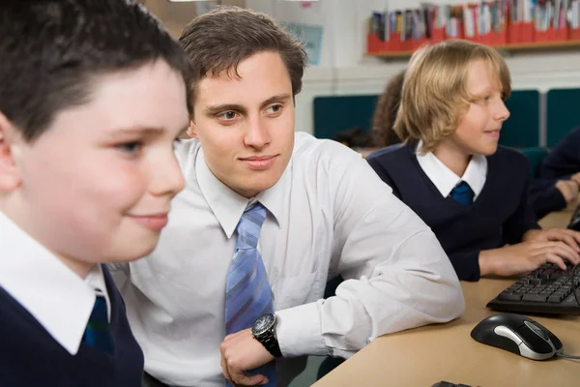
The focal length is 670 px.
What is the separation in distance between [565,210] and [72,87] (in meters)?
2.17

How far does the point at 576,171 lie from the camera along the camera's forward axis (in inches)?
109

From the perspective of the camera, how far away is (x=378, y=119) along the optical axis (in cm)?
287

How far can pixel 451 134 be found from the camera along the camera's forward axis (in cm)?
178

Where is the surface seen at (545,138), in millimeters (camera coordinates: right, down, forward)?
(1792, -383, 4719)

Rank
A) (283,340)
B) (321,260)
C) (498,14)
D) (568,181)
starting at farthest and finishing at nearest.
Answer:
(498,14) > (568,181) > (321,260) > (283,340)

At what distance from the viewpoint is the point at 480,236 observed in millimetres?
1760

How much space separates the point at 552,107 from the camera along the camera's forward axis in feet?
15.2

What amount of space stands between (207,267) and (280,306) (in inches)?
7.0

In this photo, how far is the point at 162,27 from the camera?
0.68 metres

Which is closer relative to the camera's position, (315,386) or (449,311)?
(315,386)

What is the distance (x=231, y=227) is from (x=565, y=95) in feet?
12.8

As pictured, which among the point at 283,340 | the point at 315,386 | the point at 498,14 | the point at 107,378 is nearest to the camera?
the point at 107,378

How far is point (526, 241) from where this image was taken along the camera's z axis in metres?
1.77

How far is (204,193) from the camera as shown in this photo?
1.29 m

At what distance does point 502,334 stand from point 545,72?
4.26 meters

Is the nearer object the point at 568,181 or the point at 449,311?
the point at 449,311

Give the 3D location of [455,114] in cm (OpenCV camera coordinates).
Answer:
(43, -21, 176)

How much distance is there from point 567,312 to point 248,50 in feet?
2.36

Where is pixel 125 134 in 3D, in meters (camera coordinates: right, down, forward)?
(-0.15, -0.05, 0.59)

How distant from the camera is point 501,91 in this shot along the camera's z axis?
180 cm

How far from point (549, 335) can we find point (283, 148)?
1.73ft

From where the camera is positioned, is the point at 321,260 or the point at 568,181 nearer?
the point at 321,260
